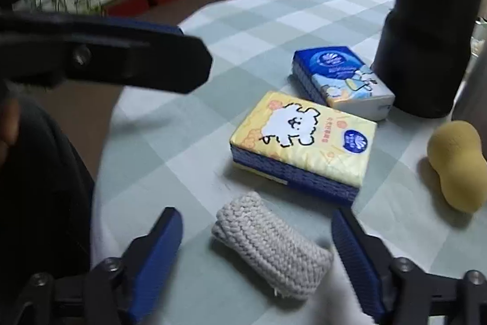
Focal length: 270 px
Question: Ignore everything else; how wide is the yellow tissue pack @ (304,144) (cm)? A rough figure will do. Format: JSON
Answer: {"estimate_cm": 7}

